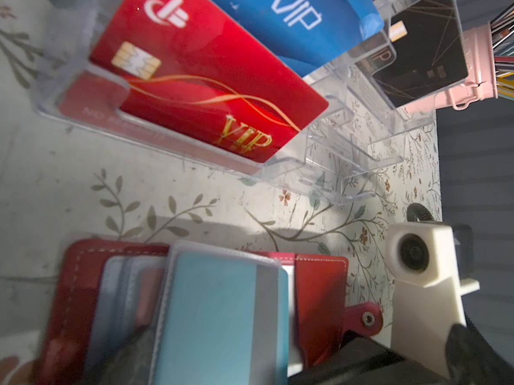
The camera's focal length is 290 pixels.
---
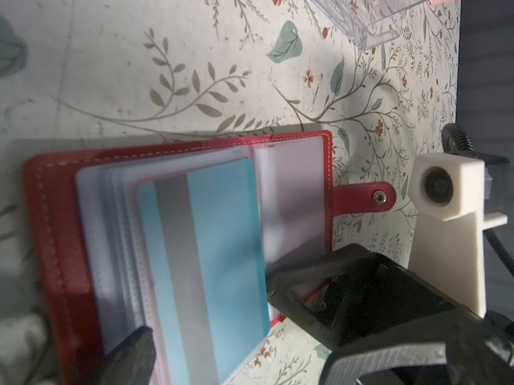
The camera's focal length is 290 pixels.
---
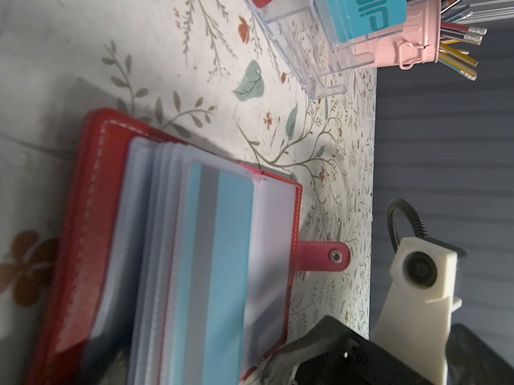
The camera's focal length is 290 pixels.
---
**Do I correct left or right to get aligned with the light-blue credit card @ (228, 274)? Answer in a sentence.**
I'm going with left.

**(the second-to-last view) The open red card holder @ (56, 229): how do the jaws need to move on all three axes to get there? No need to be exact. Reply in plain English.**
7 cm left, 4 cm up and 1 cm forward, relative to the hand.

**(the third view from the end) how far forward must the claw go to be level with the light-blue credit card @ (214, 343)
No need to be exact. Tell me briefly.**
Approximately 1 cm.

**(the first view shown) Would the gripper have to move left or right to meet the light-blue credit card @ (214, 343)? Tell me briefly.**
The light-blue credit card @ (214, 343)? left.

